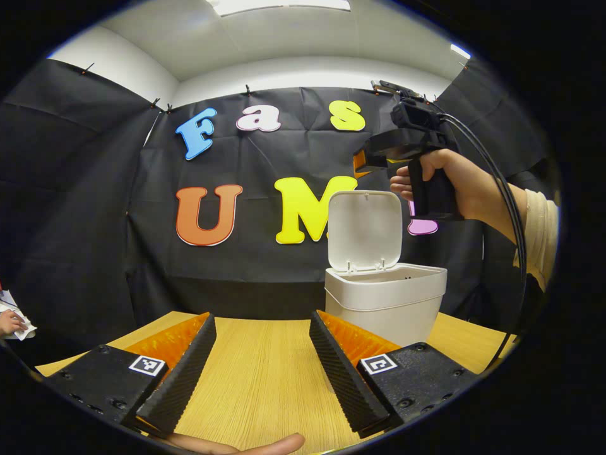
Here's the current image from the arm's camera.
The estimated depth of the light wooden tabletop @ (255, 379) from the camera is 30.7 cm.
The small white plastic desktop bin @ (385, 303) appears at a camera distance of 23.6 cm.
The distance from the camera to point (314, 271) is 73.0 cm.
Looking at point (151, 261) and point (244, 342), what sits nearer the lens is point (244, 342).
Given point (423, 285) and point (180, 183), the farther one from the lens is point (180, 183).
A string stretched from the light wooden tabletop @ (255, 379) to the small white plastic desktop bin @ (385, 303) would measure 33.1 cm.
